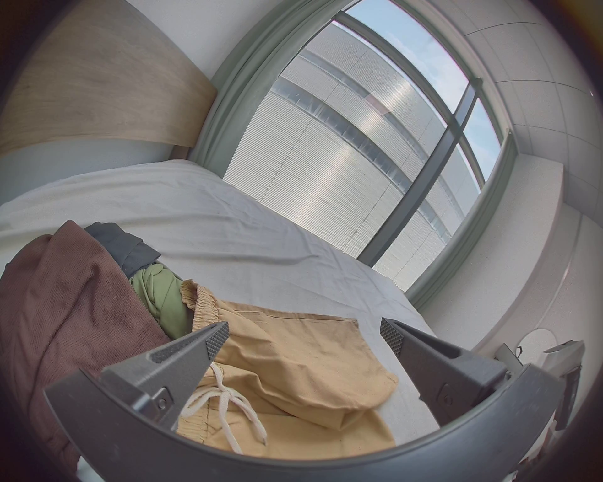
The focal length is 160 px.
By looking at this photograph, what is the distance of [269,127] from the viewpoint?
3.134ft

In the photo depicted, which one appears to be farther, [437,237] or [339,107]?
[437,237]

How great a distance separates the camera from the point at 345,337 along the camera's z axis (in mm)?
384

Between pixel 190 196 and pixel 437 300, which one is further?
pixel 437 300

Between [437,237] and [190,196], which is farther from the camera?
[437,237]

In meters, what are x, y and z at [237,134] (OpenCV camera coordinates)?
(-0.384, -0.645, 0.837)

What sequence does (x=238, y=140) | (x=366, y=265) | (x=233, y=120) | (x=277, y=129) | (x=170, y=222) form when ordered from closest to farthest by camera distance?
1. (x=170, y=222)
2. (x=233, y=120)
3. (x=238, y=140)
4. (x=277, y=129)
5. (x=366, y=265)

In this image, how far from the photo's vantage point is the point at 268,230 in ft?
2.323

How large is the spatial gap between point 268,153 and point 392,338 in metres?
1.185

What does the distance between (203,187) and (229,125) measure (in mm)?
460

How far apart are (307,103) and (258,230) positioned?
0.978 m

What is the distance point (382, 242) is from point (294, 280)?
43.93 inches

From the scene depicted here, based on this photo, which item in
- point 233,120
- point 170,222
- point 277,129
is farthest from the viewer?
point 277,129

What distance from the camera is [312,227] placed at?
1297 mm

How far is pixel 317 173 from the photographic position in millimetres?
1129

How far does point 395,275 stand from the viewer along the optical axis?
150.8 cm

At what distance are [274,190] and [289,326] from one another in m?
0.993

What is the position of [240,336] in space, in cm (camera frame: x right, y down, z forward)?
(-7.1, 11.1, 16.7)

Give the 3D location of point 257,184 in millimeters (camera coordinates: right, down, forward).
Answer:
(-310, -401, 1097)

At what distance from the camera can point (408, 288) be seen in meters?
1.578

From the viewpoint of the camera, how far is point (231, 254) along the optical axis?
40.3 cm

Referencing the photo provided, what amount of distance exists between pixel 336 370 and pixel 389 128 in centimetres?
152.8

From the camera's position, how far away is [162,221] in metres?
0.327
